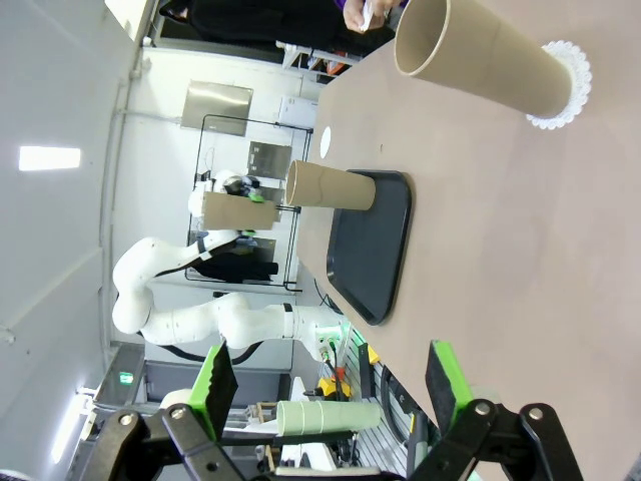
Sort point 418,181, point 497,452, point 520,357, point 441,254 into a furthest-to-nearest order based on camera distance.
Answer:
1. point 418,181
2. point 441,254
3. point 520,357
4. point 497,452

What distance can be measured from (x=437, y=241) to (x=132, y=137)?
4.34 meters

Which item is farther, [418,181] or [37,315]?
[37,315]

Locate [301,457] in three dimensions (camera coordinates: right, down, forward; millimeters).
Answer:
(-90, 785, 1221)

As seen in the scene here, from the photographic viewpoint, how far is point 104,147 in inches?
133.70

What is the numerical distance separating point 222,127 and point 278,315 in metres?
3.55

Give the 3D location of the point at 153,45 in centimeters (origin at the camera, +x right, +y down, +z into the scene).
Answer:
(-215.2, -255.3, 369.2)

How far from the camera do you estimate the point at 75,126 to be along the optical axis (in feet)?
8.38

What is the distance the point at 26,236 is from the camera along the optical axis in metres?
2.00

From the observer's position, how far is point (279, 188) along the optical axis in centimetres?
436.7

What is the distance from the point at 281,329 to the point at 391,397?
416 mm

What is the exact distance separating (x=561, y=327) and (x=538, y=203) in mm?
119

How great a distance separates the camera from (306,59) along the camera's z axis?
346.1 cm

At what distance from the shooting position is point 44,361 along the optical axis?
2.32 metres

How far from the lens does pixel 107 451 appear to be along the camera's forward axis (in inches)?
2.95

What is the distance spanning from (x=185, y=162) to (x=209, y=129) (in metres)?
0.48

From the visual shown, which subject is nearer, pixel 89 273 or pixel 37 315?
pixel 37 315

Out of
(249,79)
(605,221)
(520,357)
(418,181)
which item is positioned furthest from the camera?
(249,79)

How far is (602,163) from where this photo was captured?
23.6 centimetres

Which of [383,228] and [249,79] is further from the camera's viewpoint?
[249,79]

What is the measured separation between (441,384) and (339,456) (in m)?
1.12

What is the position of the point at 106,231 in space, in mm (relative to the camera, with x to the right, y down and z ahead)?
(-2588, -211, 3761)

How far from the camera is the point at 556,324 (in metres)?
0.28
